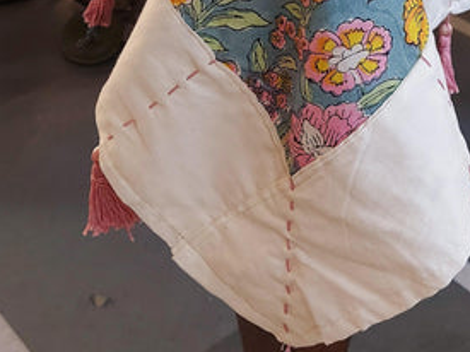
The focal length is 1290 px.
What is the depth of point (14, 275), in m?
1.47
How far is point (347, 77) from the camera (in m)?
0.77
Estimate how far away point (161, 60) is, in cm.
79.6
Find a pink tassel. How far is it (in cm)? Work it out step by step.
Position in the image: (106, 205)
Edges: (91, 152), (129, 238)
Apparent size = √((129 − 91)² + (238 − 152)²) = 94 px
Actual size ≈ 6.4 cm
Distance = focal length × actual size ÷ apparent size = 1290 × 6.4 ÷ 94 = 87.8 cm
